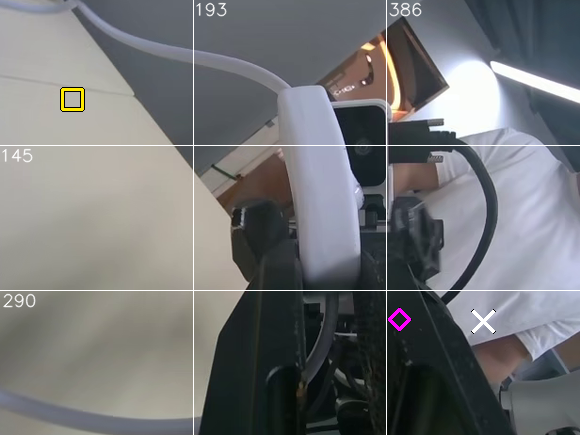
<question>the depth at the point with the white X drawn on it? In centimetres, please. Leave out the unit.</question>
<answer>76.8</answer>
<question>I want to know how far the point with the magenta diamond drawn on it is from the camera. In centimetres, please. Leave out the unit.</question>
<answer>6.5</answer>
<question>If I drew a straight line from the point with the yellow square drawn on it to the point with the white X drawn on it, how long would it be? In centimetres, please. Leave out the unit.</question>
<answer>82.1</answer>
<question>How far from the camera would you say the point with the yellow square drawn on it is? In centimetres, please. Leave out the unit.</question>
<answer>42.1</answer>
